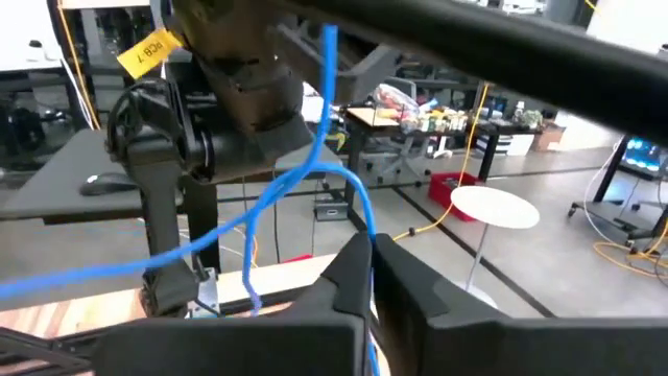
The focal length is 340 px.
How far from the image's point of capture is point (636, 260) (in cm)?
246.8

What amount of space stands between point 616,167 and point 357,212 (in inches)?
92.38

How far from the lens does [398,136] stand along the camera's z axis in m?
2.254

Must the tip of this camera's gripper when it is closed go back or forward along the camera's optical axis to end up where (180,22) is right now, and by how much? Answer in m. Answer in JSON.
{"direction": "forward", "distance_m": 0.041}

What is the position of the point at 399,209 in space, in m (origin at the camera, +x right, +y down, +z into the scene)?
(0.514, 0.178, 2.930)

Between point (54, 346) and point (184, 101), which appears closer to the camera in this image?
point (184, 101)

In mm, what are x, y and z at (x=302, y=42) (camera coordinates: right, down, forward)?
(-10, -40, 91)

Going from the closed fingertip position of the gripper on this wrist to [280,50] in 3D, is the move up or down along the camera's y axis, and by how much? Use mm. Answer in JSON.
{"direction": "up", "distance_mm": 60}

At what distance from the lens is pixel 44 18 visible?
2259 millimetres

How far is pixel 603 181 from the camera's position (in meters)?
3.006

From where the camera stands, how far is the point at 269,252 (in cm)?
219.4

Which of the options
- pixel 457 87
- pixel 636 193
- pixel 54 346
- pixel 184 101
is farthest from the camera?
pixel 457 87

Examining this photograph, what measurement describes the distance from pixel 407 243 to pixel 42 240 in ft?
7.708

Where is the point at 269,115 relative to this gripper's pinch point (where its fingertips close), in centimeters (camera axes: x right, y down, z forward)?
(-5.3, -6.3, 9.3)

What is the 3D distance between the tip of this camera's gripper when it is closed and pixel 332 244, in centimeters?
227.4

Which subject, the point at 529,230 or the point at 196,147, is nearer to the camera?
the point at 196,147

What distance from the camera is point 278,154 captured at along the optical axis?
22.0 cm

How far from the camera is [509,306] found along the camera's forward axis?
1.930 meters

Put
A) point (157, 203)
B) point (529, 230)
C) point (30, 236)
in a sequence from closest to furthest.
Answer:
point (157, 203) < point (30, 236) < point (529, 230)

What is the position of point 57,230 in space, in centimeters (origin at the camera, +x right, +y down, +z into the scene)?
(-180.3, 26.3, 211.5)

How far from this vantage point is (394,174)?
360.4cm

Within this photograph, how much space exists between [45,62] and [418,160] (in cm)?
339.0

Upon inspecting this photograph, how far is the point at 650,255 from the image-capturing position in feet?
8.182

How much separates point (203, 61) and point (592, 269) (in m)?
2.908

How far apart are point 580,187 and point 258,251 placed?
142.42 inches

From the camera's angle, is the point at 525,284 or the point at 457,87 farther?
the point at 457,87

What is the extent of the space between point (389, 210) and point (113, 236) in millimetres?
2042
